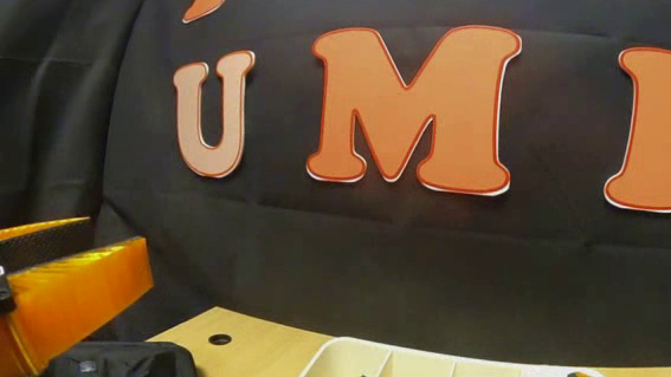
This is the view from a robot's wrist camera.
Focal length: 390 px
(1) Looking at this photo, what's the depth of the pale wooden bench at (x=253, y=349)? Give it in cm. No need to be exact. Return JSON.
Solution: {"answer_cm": 71}
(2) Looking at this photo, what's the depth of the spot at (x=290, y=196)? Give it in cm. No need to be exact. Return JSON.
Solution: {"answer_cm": 73}
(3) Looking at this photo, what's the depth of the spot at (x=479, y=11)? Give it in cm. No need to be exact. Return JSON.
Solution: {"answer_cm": 50}
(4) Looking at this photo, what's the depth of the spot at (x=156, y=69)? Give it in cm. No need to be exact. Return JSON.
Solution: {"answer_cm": 92}
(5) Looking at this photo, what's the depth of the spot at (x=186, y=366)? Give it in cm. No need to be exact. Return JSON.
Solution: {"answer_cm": 53}
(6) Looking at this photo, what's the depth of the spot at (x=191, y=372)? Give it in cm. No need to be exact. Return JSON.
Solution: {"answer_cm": 52}
